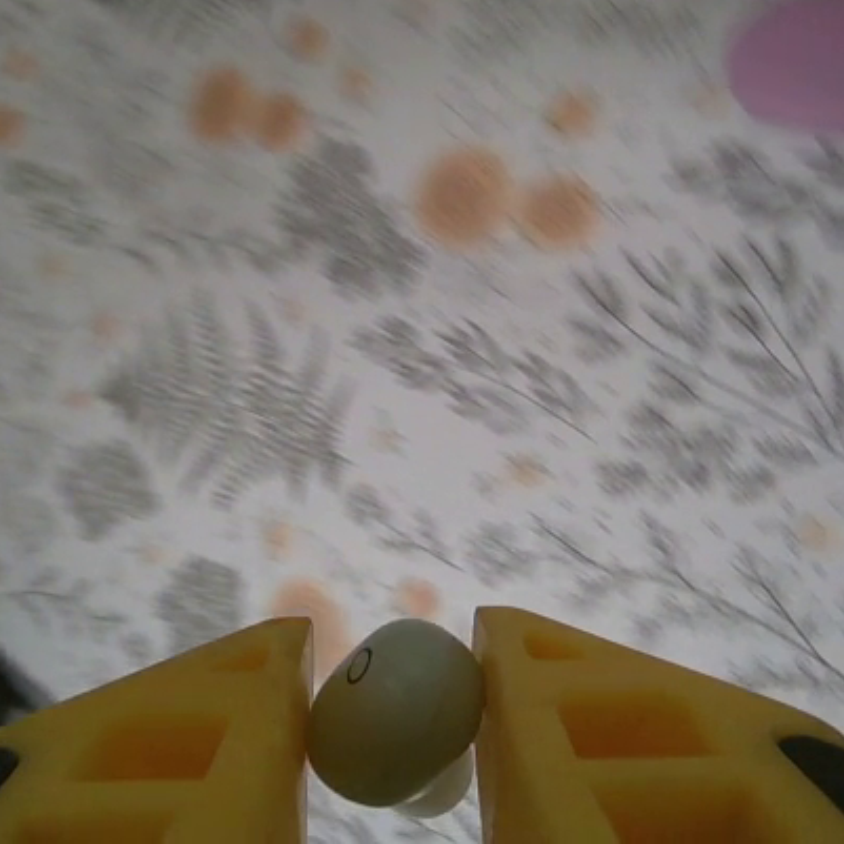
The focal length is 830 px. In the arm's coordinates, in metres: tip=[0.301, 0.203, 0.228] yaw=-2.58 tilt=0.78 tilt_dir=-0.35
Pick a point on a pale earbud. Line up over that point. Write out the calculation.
Pale earbud: pixel (390, 718)
Going straight down, the gripper lands at: (393, 651)
Gap right in the picture: about 0.006 m
Gap up in the picture: about -0.003 m
Picture right, in the arm's axes = (cos(yaw), sin(yaw)) = (cos(-2.58), sin(-2.58)) = (-0.846, -0.533)
Picture up, in the arm's axes = (-sin(yaw), cos(yaw)) = (0.533, -0.846)
Move = gap right * picture right + gap up * picture up = 0.006 * (-0.846, -0.533) + (-0.003) * (0.533, -0.846) = (-0.007, -0.001) m
Goal = tip + move = (0.301, 0.203) + (-0.007, -0.001) = (0.294, 0.202) m
Distance to move = sqrt((-0.007)^2 + (-0.001)^2) = 0.007 m
Lined up already (within 0.02 m)? 0.007 < 0.02, so yes
